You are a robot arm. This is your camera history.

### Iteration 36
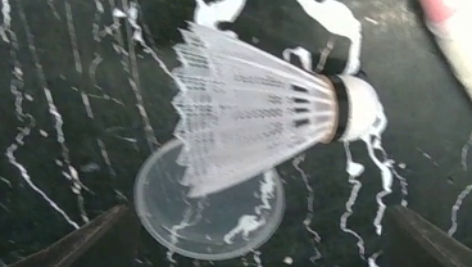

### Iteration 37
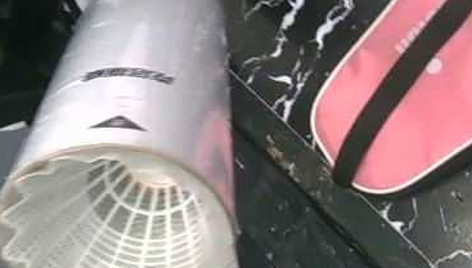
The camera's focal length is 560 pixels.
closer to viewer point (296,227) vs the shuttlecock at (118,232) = The shuttlecock at (118,232).
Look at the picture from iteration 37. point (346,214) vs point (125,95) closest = Point (125,95).
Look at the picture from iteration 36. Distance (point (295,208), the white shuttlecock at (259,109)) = 7.6 cm.
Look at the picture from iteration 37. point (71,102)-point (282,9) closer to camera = Point (71,102).
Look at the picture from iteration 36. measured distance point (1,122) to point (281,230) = 13.5 cm.
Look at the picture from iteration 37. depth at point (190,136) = 15.1 cm.
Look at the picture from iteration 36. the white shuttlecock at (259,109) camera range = 20.2 cm.
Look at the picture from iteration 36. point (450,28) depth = 19.5 cm.
